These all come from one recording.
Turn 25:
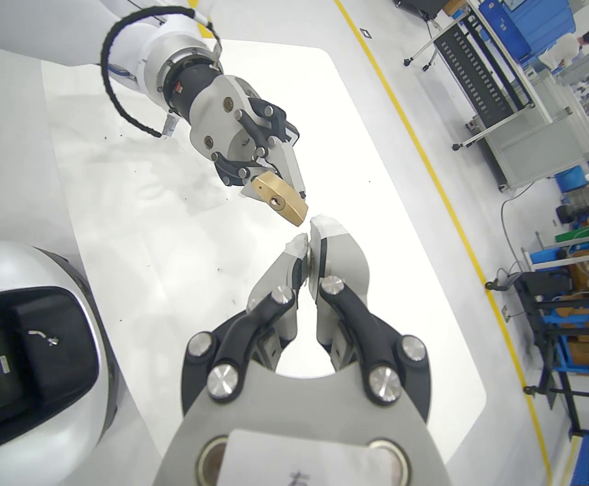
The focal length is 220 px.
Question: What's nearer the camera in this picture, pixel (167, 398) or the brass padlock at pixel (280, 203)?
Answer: the brass padlock at pixel (280, 203)

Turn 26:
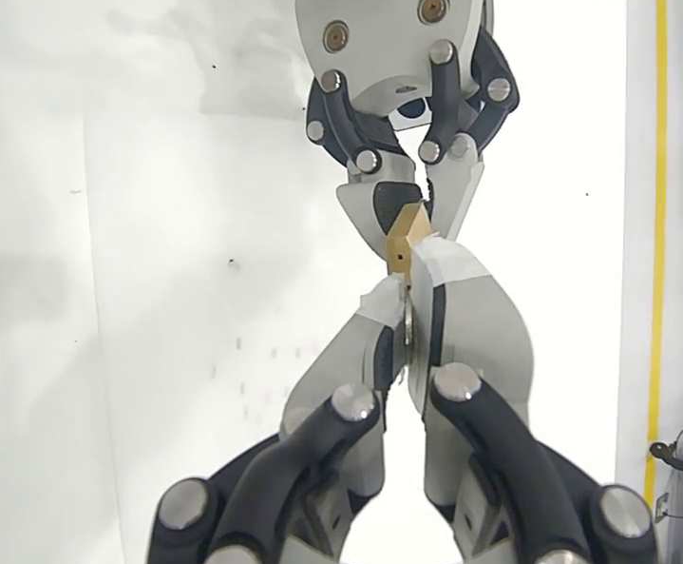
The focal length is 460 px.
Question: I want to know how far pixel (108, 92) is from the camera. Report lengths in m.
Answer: around 0.26 m

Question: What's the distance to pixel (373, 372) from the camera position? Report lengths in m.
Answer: around 0.10 m

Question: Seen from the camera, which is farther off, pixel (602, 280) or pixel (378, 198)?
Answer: pixel (602, 280)

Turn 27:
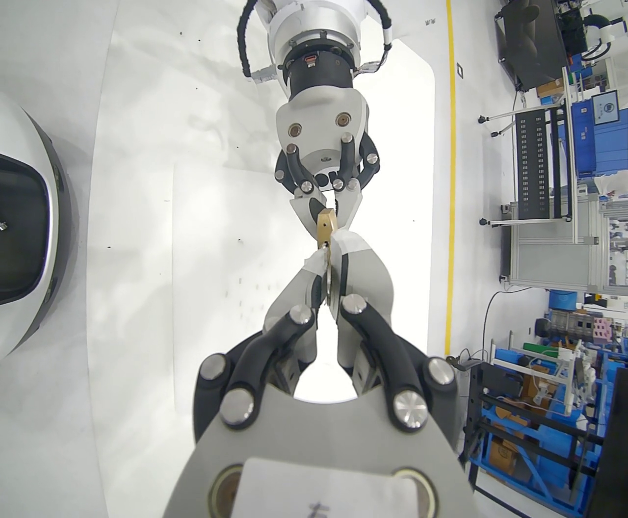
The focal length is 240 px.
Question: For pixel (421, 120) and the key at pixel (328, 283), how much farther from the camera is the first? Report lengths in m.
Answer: around 0.40 m

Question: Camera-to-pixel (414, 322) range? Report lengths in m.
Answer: around 0.52 m

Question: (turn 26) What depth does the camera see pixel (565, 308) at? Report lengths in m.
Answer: around 0.45 m

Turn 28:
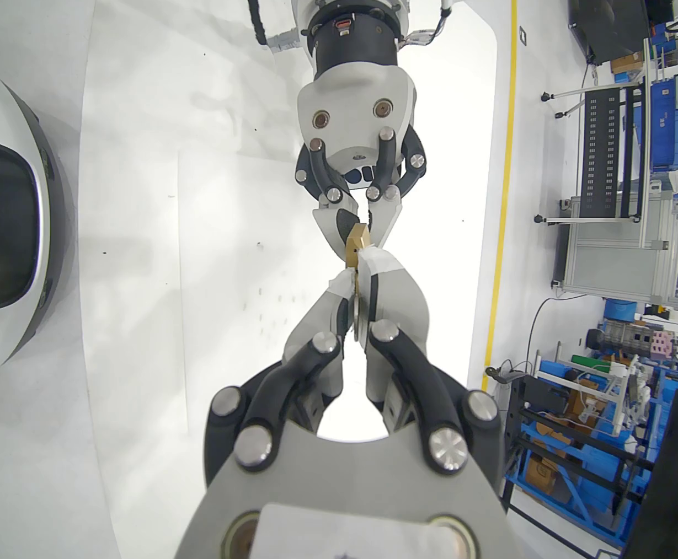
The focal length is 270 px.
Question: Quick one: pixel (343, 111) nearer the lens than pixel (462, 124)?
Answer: yes

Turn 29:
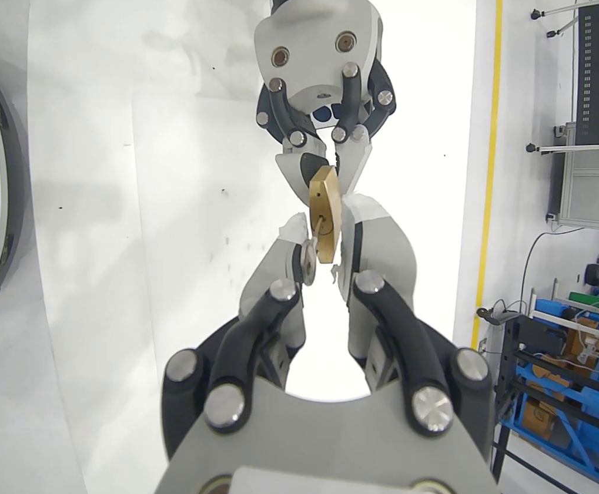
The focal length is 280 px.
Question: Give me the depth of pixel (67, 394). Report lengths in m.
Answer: around 0.27 m

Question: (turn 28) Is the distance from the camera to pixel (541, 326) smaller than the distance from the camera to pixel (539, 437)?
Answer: no

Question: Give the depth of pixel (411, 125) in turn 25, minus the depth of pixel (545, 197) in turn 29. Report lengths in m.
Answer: -0.39 m

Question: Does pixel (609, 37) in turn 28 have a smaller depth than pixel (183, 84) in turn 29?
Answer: no

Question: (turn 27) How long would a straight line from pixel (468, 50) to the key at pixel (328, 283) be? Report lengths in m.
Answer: around 3.74 m

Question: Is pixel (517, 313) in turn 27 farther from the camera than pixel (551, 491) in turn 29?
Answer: yes

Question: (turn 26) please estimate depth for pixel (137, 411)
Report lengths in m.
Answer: around 0.27 m

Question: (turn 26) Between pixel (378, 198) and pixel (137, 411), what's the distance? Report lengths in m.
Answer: around 0.20 m

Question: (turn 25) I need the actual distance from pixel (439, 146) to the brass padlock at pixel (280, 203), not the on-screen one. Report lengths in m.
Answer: around 2.65 m

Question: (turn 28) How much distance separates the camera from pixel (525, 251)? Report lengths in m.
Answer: around 2.29 m

